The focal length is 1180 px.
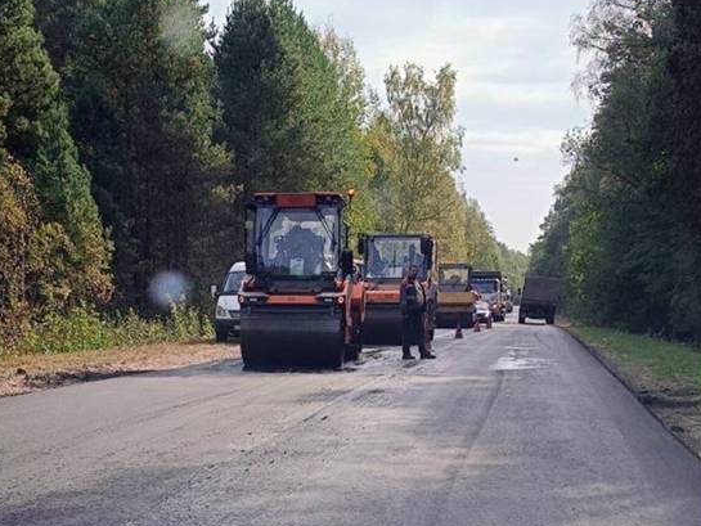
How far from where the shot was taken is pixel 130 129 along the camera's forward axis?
28.7 meters

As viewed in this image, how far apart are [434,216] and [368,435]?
55.6 ft

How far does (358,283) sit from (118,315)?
316 inches

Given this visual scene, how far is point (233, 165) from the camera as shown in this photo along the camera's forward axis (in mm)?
27622

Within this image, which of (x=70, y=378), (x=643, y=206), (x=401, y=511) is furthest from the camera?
(x=643, y=206)

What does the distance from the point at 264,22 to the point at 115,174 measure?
5.27m

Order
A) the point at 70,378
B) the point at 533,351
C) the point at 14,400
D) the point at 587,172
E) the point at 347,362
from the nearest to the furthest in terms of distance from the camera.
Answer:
1. the point at 14,400
2. the point at 70,378
3. the point at 347,362
4. the point at 533,351
5. the point at 587,172

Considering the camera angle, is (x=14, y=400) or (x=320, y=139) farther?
(x=320, y=139)

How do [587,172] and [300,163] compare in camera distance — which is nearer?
[300,163]

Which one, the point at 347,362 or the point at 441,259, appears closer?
the point at 347,362

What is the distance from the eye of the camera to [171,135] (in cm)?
2935

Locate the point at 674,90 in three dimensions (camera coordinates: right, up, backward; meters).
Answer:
(4.62, 2.46, -16.85)

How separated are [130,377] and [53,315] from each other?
3.38 meters

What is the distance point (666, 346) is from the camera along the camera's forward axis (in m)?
26.2

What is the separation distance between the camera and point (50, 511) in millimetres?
7541

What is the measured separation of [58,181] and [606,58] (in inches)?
753

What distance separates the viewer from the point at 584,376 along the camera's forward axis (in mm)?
18039

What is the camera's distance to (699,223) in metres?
16.4

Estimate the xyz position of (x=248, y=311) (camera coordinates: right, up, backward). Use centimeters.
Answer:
(-155, -75, -1799)

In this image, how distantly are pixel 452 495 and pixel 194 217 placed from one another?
20804mm

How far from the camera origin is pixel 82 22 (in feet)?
82.9

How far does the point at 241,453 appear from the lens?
9.80 metres

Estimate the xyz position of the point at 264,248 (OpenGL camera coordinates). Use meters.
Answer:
(-1.35, 0.22, -18.45)
